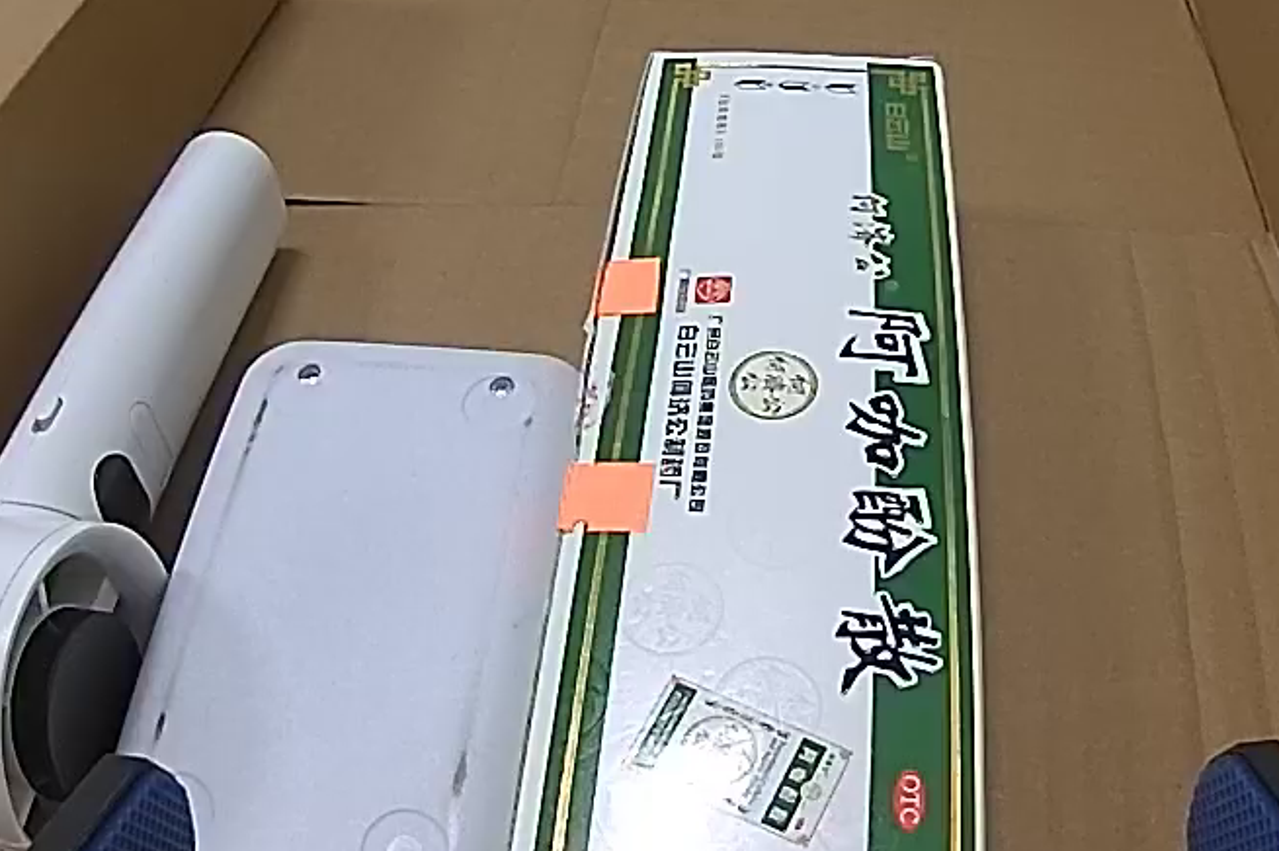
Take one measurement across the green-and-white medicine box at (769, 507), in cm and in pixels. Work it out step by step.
True size ≈ 6.0 cm
Edges: (560, 503), (972, 512)
Size in pixels = √((972 − 560)² + (512 − 503)²) = 412 px
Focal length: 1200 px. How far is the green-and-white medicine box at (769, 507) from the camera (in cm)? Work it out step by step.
Depth = focal length × true size ÷ size in pixels = 1200 × 6.0 ÷ 412 = 17.5 cm
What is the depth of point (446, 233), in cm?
26.4
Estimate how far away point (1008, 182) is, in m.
0.269
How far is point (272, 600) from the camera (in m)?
0.177
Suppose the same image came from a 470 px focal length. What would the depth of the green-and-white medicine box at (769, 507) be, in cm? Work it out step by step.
Depth = focal length × true size ÷ size in pixels = 470 × 6.0 ÷ 412 = 6.8 cm
